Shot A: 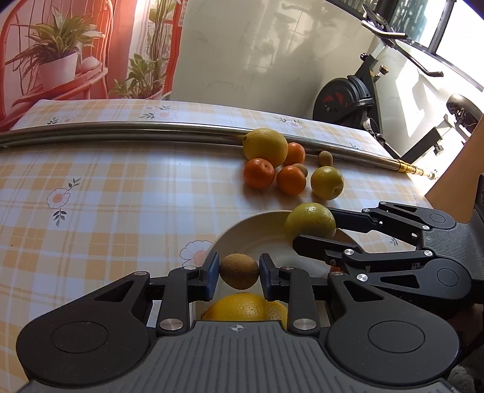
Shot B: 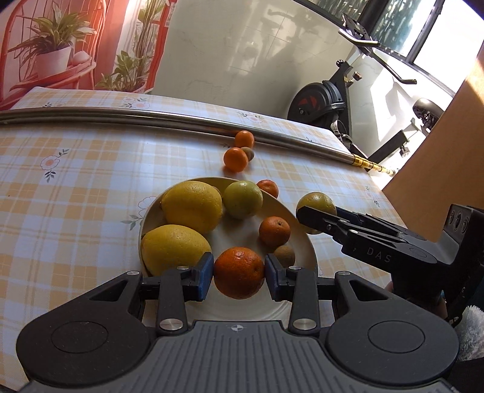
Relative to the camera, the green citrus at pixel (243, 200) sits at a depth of 25.5 centimeters.
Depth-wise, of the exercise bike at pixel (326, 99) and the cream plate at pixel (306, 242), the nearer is the cream plate.
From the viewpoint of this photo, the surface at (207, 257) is 13.1 centimeters away.
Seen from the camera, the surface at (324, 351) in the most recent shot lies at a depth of 4.8 centimeters.
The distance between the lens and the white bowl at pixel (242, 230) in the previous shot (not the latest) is 20.3 centimeters.
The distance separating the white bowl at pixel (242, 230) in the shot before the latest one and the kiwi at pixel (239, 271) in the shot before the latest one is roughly 7.7 centimeters.
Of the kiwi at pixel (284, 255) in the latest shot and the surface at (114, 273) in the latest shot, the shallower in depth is the surface at (114, 273) in the latest shot.
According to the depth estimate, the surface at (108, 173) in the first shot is 23.6 centimeters from the camera.
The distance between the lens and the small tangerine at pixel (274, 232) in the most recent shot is 25.3 centimeters.
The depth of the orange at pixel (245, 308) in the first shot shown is 12.2 centimeters.
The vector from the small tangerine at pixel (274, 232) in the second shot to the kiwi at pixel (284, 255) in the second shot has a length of 3.0 centimeters.
